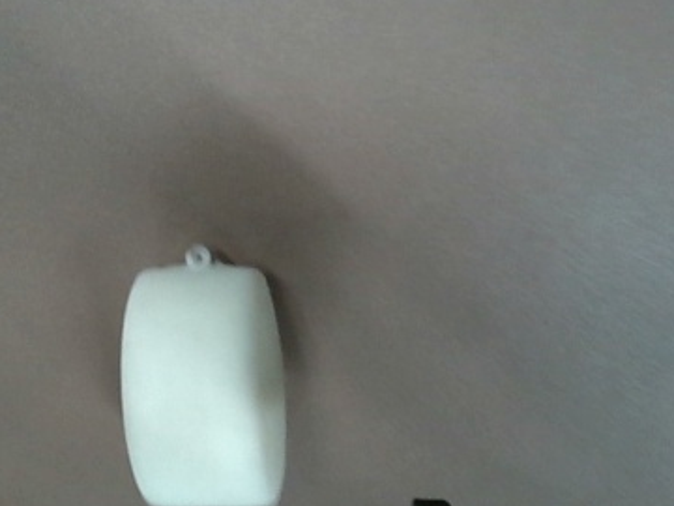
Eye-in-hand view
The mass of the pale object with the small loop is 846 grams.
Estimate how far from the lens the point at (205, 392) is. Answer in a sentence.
The image puts the point at (205, 392) at a depth of 16.5 centimetres.

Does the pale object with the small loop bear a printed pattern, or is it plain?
Plain, with no visible pattern

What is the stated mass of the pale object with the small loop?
The stated mass of the pale object is 846 grams.

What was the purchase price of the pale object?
Cannot be determined from the photo

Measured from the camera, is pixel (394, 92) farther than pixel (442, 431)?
No

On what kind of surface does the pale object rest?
A plain, greyish-brown surface

